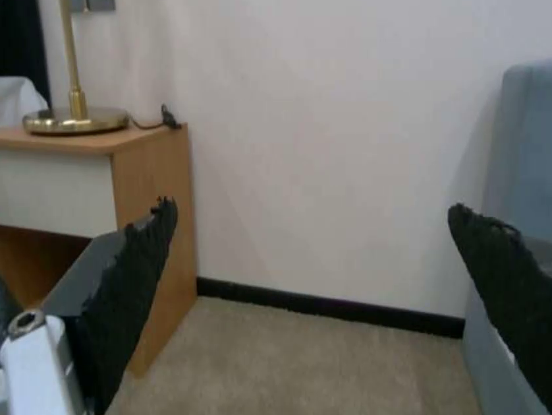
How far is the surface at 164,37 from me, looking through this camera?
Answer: 95.1 cm
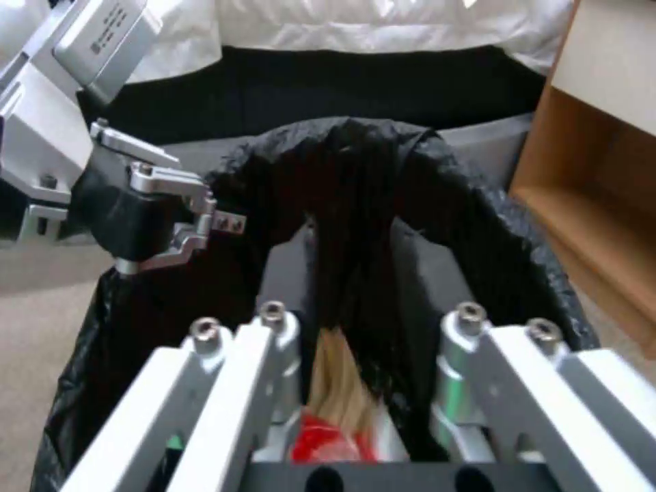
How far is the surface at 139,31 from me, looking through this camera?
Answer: 15.9 cm
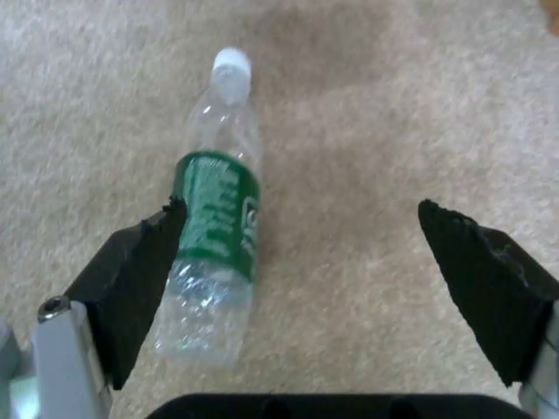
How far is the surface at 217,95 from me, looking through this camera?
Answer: 22.4 cm
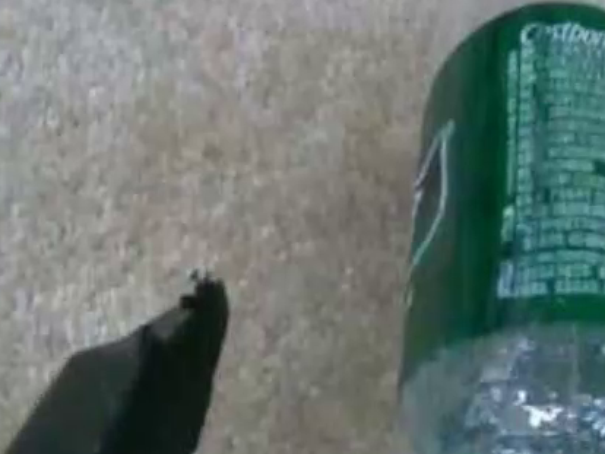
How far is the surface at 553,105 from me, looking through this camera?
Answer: 13.1 cm
